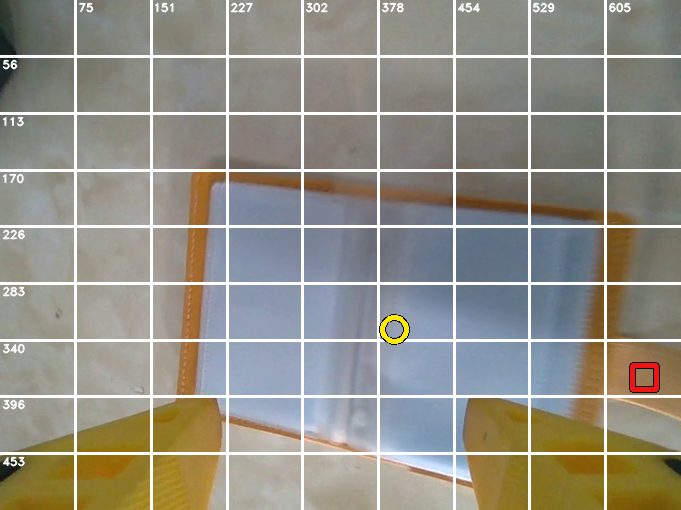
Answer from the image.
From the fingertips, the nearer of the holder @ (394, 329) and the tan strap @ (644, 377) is the holder.
